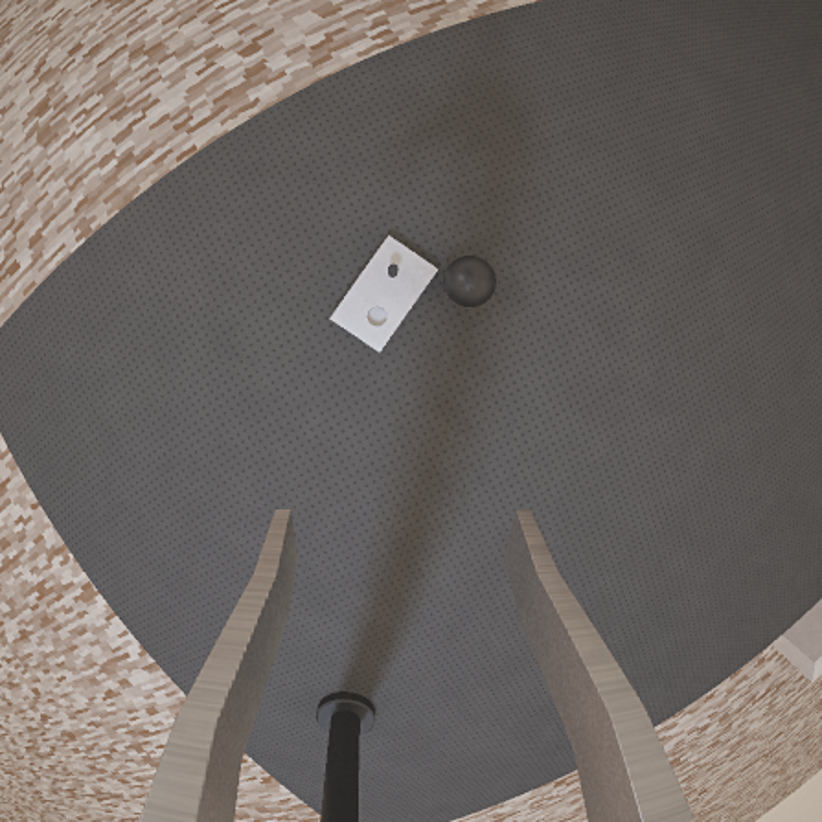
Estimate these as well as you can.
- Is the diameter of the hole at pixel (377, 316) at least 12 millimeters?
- Yes
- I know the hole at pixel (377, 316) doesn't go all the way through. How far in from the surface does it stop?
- Roughly 12 millimeters
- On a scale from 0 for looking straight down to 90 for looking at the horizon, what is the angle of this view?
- Roughly 10°
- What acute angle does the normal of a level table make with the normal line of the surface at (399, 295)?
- Roughly 0°
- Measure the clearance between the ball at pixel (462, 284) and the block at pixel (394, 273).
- Roughly 7 millimeters
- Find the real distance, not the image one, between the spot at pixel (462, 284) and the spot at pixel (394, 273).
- Roughly 70 millimeters
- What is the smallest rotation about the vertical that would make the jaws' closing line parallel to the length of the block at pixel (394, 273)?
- Roughly 56°
